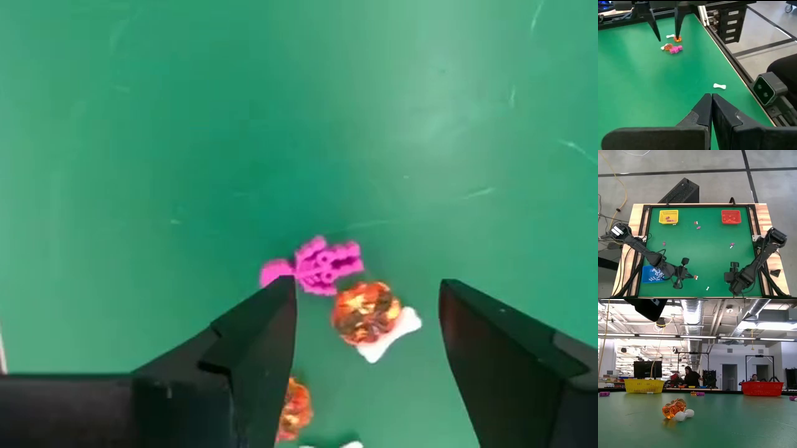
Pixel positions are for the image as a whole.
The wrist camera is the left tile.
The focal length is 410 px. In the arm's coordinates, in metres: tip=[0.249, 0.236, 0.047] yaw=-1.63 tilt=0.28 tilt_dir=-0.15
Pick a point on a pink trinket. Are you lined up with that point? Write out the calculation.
Pink trinket: at (318, 264)
Going straight down, the gripper lands at: (365, 275)
Offset right in the picture ≈ -0.015 m
Offset up in the picture ≈ 0.005 m
Picture right, in the arm's axes = (cos(yaw), sin(yaw)) = (cos(-1.63), sin(-1.63)) = (-0.059, -0.998)
Picture up, in the arm's axes = (-sin(yaw), cos(yaw)) = (0.998, -0.059)
Move = offset right × picture right + offset up × picture up = -0.015 × (-0.059, -0.998) + 0.005 × (0.998, -0.059) = (0.006, 0.015) m
Target = tip + move = (0.249, 0.236) + (0.006, 0.015) = (0.255, 0.251) m
Length of the move = √(0.006² + 0.015²) = 0.016 m
Lined up (within 0.02 m)? 0.016 < 0.02, so yes
